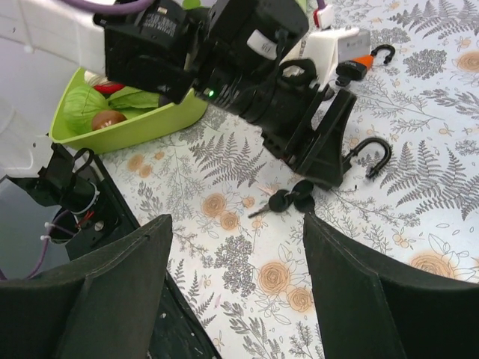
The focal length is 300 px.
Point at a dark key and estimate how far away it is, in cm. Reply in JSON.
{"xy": [304, 205], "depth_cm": 39.6}
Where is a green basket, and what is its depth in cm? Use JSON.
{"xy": [142, 127], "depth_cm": 52.8}
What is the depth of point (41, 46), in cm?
24.3
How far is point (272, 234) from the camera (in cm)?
39.7
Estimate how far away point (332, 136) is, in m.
0.322
